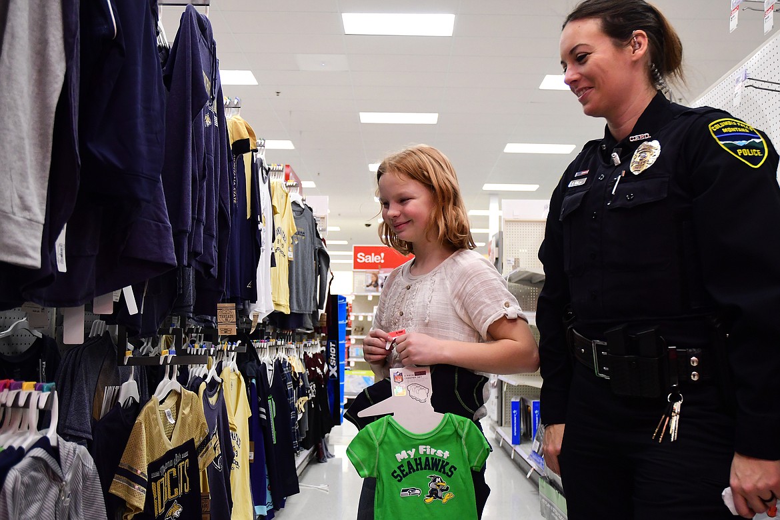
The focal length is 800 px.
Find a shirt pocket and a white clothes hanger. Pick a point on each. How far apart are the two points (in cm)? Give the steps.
Shirt pocket: pixel (639, 226), depth ≈ 148.2 cm
White clothes hanger: pixel (407, 412), depth ≈ 164.2 cm
Difference across the image ≈ 56.9 cm
Depth difference = 164.2 - 148.2 = 16.0 cm
Distance = √(difference across the image² + depth difference²) = √(56.9² + 16.0²) = 59.1 cm
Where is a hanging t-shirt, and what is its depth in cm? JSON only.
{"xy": [265, 244], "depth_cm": 323.7}
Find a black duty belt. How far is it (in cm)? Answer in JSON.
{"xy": [678, 358], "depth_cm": 140.1}
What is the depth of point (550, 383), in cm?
168.6
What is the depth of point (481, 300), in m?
1.641
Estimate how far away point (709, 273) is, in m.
1.399
